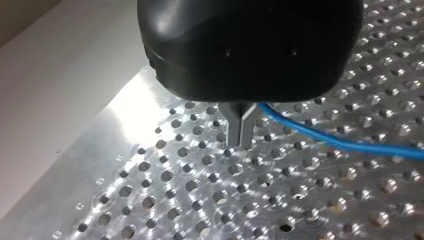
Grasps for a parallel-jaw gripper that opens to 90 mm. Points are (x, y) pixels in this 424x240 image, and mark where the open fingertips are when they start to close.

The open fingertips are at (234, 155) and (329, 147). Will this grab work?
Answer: No

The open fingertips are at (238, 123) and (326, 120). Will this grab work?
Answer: Yes

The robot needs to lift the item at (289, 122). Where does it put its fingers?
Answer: [[249, 122], [315, 122]]

